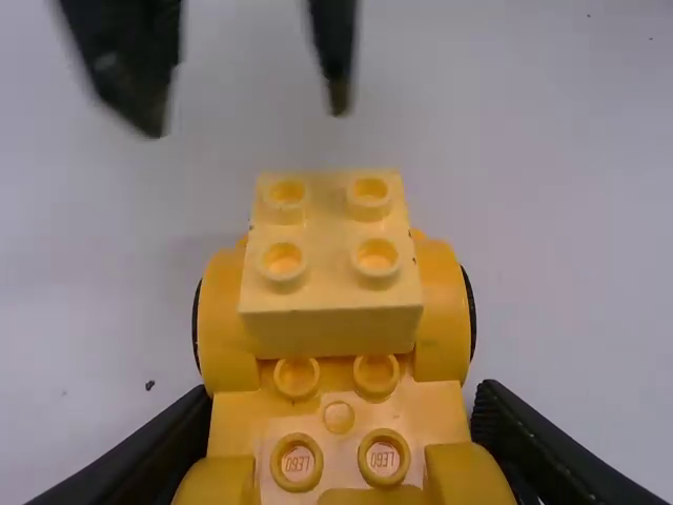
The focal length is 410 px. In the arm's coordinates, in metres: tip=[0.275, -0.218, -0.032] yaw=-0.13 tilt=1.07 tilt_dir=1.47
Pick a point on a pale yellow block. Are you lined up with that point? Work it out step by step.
Pale yellow block: at (331, 331)
Going straight down, the gripper lands at: (347, 405)
Error right in the image ≈ -0.002 m
Error up in the image ≈ 0.006 m
Image right, in the arm's axes = (cos(yaw), sin(yaw)) = (cos(-0.13), sin(-0.13)) = (0.992, -0.130)
Image up, in the arm's axes = (-sin(yaw), cos(yaw)) = (0.130, 0.992)
Move = error right × image right + error up × image up = -0.002 × (0.992, -0.130) + 0.006 × (0.130, 0.992) = (-0.001, 0.006) m
Target = tip + move = (0.275, -0.218) + (-0.001, 0.006) = (0.274, -0.212) m
Distance to move = √((-0.001)² + 0.006²) = 0.006 m
Lined up (within 0.02 m)? 0.006 < 0.02, so yes
